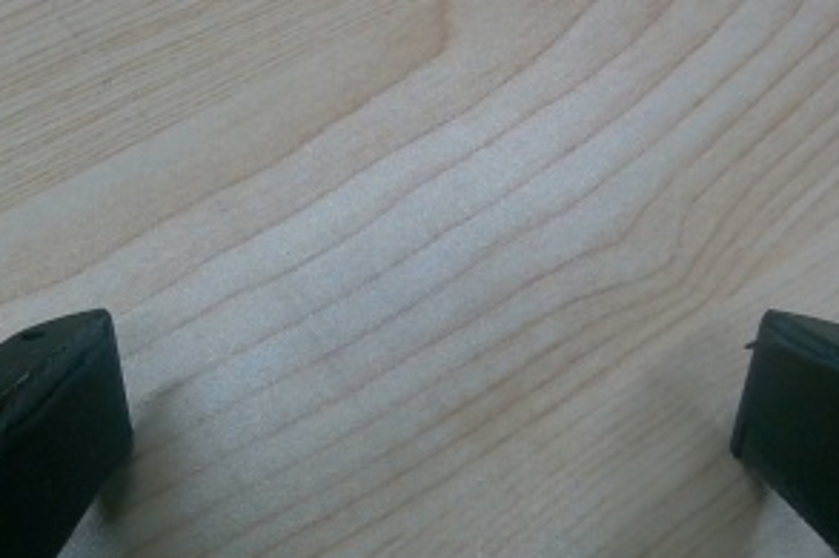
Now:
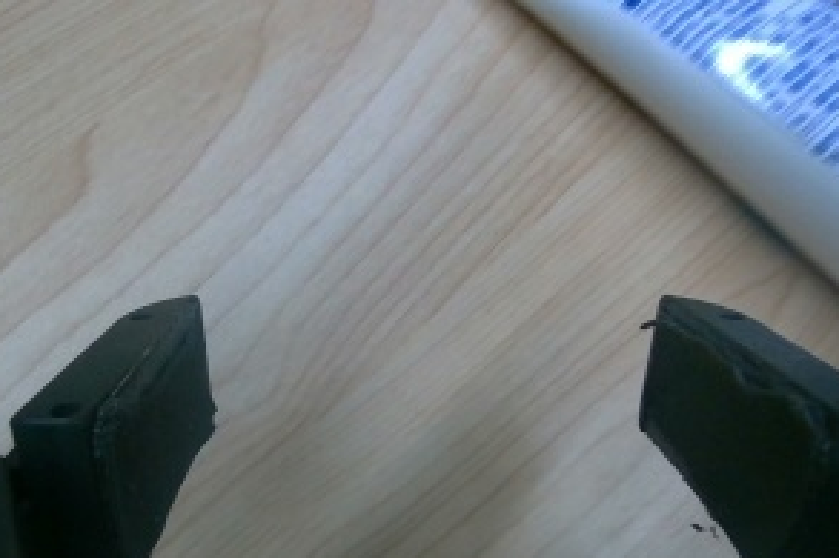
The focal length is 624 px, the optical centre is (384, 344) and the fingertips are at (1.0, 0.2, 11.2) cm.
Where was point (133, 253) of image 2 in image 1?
[500, 107]
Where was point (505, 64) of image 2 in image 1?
out of view
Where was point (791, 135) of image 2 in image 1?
out of view
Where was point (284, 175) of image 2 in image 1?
[664, 52]
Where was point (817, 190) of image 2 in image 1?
out of view
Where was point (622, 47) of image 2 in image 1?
out of view
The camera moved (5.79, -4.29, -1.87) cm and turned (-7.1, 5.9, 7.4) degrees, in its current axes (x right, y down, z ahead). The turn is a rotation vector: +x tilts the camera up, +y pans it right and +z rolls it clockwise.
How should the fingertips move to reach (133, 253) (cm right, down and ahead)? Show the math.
Match in image 1: (500, 107)
Lens distortion: small
With the camera's turn undone = (500, 107) rotated by (7.1, -5.9, -7.4) degrees = (402, 8)
Shift in x = 402 - 133 = 269 px
Pixels from centre = 402 - 384 = 18 px
Depth = (focal length * move right - pixels from centre * move ahead) / shift = (624 * 5.79 - 18 * (-1.87)) / 269 = (3612.96 - (-33.66)) / 269 = 3646.62 / 269 = 13.6 cm
Right of the camera = (x - centre x) * depth / focal length = (133 - 384) * 13.6 / 624 = -5.5 cm
Down from the camera = (y - centre y) * depth / focal length = (253 - 344) * 13.6 / 624 = -2.0 cm
Offset = (right, down, depth) - fingertips = (-5.5, -2.0, 13.6) - (1.0, 0.2, 11.2) = (-6.5, -2.2, 2.4) cm
Between the fingers? no
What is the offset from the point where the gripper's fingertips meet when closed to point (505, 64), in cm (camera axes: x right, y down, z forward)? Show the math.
Match in image 1: out of view, so can't triangulate
Estimated depth: about 15.3 cm
Right of the camera = (x - centre x) * depth / focal length = (505 - 384) * 15.3 / 624 = 3.0 cm
Down from the camera = (y - centre y) * depth / focal length = (64 - 344) * 15.3 / 624 = -6.9 cm
Offset = (right, down, depth) - fingertips = (3.0, -6.9, 15.3) - (1.0, 0.2, 11.2) = (2.0, -7.1, 4.1) cm
Between the fingers? no
